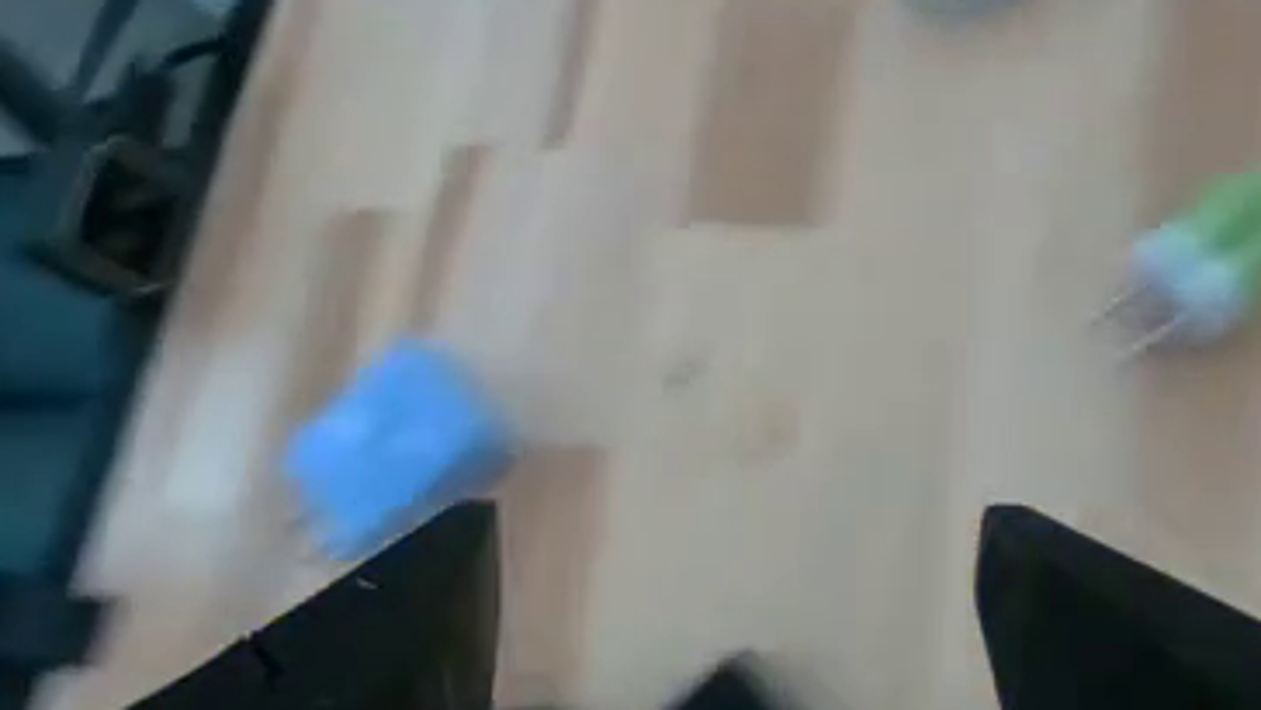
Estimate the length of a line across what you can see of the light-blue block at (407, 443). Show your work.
True span ~ 6.1 cm
Opposite edges: (314, 521), (476, 386)
Apparent span = sqrt((476 - 314)**2 + (521 - 386)**2) = 211 px
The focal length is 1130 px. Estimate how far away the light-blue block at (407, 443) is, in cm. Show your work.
Depth = focal length * true span / apparent span = 1130 * 6.1 / 211 = 32.7 cm
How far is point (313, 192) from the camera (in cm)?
40.3
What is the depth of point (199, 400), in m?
0.388
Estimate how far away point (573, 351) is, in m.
0.348
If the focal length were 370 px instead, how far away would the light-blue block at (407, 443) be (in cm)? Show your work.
Depth = focal length * true span / apparent span = 370 * 6.1 / 211 = 10.7 cm
